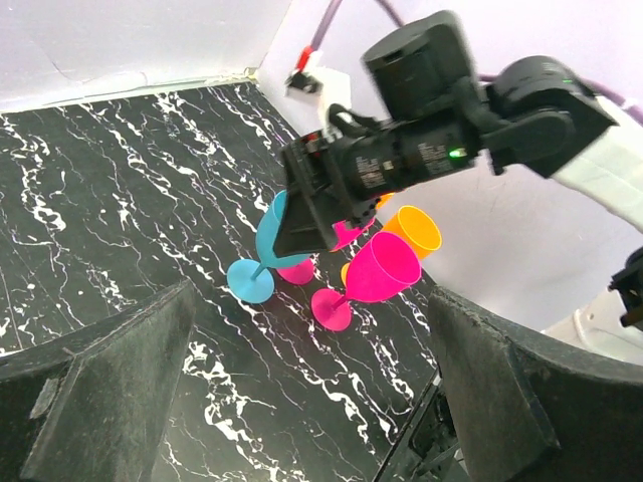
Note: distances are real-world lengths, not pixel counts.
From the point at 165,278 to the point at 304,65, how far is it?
1.066 ft

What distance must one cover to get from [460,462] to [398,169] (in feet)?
1.66

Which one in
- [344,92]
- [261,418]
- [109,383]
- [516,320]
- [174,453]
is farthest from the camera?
[516,320]

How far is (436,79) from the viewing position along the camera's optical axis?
27.3 cm

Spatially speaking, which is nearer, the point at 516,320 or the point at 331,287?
the point at 331,287

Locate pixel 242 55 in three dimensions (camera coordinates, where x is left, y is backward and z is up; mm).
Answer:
(160, -874, 419)

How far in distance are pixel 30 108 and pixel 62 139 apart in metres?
0.06

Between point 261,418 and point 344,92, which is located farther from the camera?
point 261,418

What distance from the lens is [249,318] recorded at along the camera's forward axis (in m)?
0.55

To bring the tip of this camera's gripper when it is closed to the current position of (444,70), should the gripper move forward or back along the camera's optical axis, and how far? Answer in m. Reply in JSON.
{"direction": "forward", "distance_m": 0.119}

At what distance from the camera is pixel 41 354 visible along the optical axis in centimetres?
8.2

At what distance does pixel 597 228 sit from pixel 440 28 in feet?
1.87

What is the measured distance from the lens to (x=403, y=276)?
543mm

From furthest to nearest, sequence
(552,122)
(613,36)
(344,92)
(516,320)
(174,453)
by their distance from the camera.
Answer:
(516,320)
(613,36)
(174,453)
(344,92)
(552,122)

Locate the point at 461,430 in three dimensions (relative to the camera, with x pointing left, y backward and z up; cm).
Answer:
(-4.3, -11.4, -5.4)

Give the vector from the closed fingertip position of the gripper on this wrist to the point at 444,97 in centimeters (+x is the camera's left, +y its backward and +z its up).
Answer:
(-9.5, -13.0, 12.3)

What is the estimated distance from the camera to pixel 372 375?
0.60 metres

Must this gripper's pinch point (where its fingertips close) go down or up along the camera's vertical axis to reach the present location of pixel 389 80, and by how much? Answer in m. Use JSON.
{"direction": "up", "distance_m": 0.134}

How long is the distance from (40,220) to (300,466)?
0.44 meters

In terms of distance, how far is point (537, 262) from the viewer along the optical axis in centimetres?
73.3

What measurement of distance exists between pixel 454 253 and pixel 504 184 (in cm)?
17.9

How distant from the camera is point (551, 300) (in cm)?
74.7

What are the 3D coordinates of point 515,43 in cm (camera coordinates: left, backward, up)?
(-31.8, -61.4, 31.5)

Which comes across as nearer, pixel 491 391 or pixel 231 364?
pixel 491 391

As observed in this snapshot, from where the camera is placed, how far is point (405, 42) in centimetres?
26.3

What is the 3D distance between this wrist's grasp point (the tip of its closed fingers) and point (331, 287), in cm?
51.6

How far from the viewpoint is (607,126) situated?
10.28 inches
